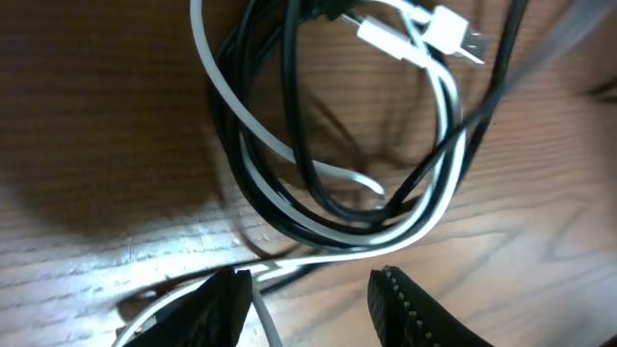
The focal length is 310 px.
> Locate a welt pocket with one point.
Not visible.
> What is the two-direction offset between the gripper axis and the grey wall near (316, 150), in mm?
Not in frame.
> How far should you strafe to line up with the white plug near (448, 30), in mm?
56 mm to the right.
